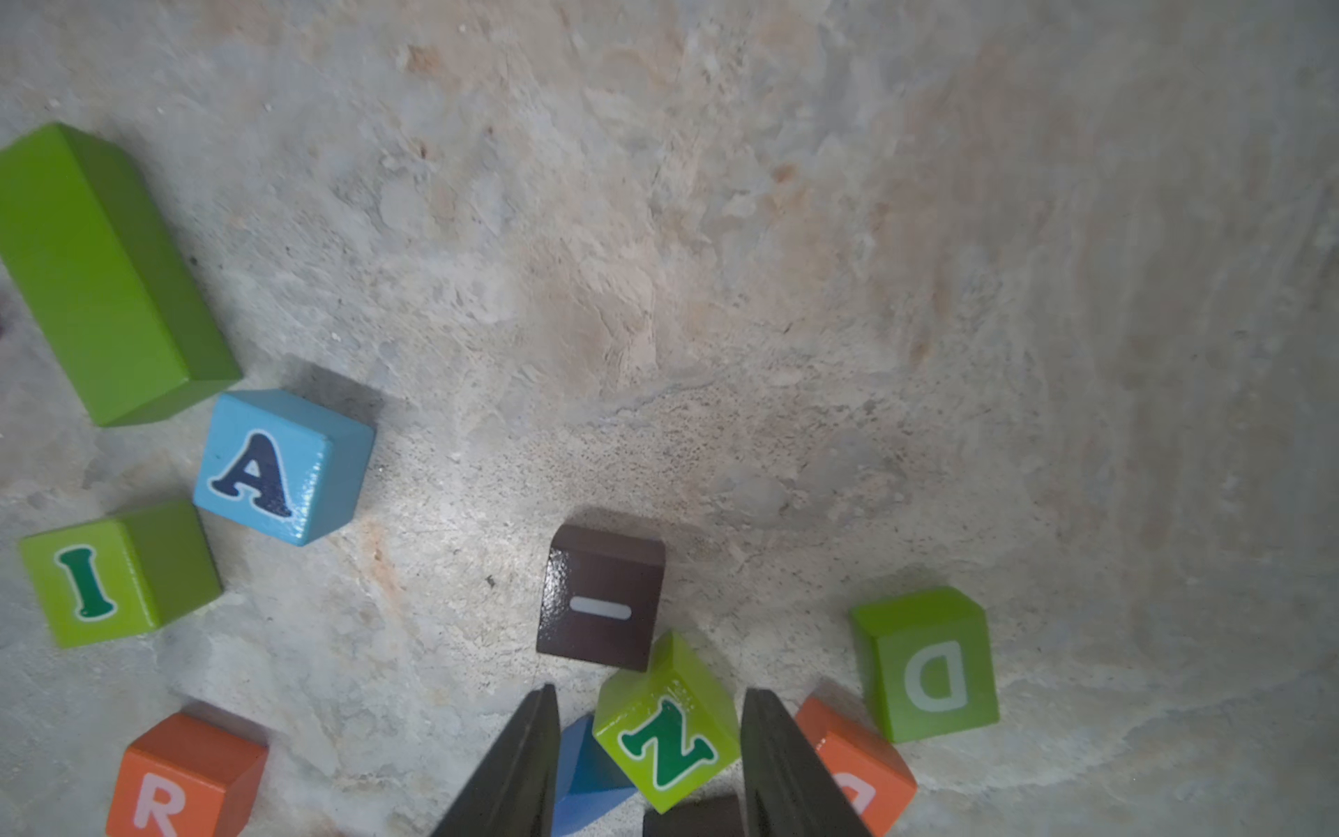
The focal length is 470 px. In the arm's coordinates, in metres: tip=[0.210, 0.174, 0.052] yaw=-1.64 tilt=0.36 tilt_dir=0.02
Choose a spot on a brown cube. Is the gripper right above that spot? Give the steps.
Brown cube: at (607, 570)
Going straight down, the gripper lands at: (657, 640)
Error right in the image ≈ -0.013 m
Error up in the image ≈ 0.017 m
Image right, in the arm's axes = (cos(yaw), sin(yaw)) = (cos(-1.64), sin(-1.64)) = (-0.069, -0.998)
Image up, in the arm's axes = (-sin(yaw), cos(yaw)) = (0.998, -0.069)
Move = error right · image right + error up · image up = -0.013 · (-0.069, -0.998) + 0.017 · (0.998, -0.069) = (0.018, 0.012) m
New position = tip + move = (0.210, 0.174) + (0.018, 0.012) = (0.228, 0.186) m
Length of the move = √(0.018² + 0.012²) = 0.022 m
Lined up (within 0.02 m)? 0.022 ≥ 0.02, so no
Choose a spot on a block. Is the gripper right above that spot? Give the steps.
Block: at (100, 274)
Going straight down, the gripper lands at: (657, 640)
Error right in the image ≈ -0.136 m
Error up in the image ≈ 0.085 m
Image right, in the arm's axes = (cos(yaw), sin(yaw)) = (cos(-1.64), sin(-1.64)) = (-0.069, -0.998)
Image up, in the arm's axes = (-sin(yaw), cos(yaw)) = (0.998, -0.069)
Move = error right · image right + error up · image up = -0.136 · (-0.069, -0.998) + 0.085 · (0.998, -0.069) = (0.094, 0.130) m
New position = tip + move = (0.210, 0.174) + (0.094, 0.130) = (0.304, 0.304) m
Length of the move = √(0.094² + 0.130²) = 0.160 m
Lined up (within 0.02 m)? 0.160 ≥ 0.02, so no
